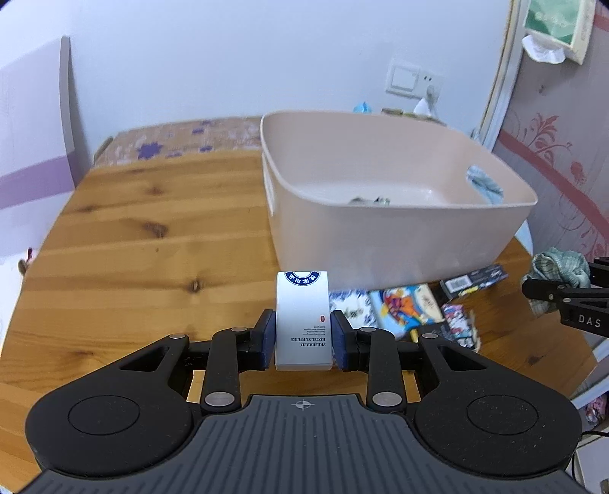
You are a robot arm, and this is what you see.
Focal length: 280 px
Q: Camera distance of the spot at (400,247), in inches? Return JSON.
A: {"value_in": 8.6}
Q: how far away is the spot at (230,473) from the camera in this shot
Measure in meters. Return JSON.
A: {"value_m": 0.038}
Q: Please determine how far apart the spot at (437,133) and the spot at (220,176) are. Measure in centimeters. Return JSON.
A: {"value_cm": 33.7}
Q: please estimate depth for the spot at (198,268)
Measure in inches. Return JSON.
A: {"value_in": 11.1}
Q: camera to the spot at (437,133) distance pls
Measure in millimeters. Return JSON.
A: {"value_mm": 366}
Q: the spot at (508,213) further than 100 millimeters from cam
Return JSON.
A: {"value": true}
